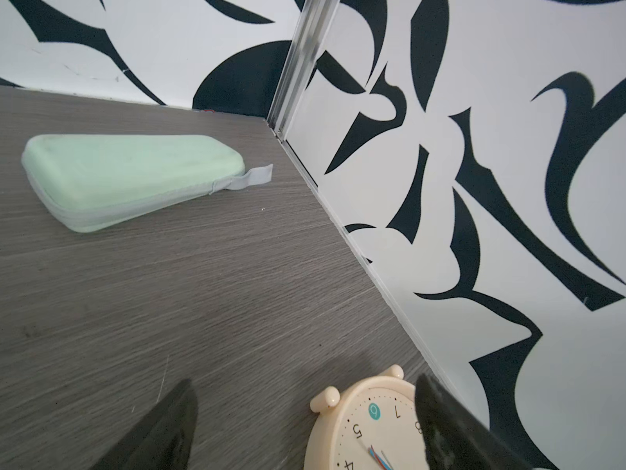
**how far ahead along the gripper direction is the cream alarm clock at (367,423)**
~1.8 inches

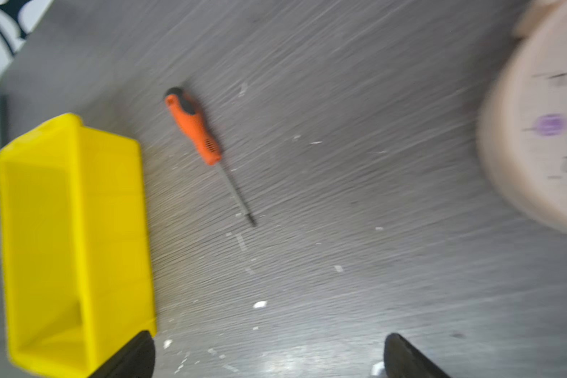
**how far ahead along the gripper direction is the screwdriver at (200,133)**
~7.1 inches

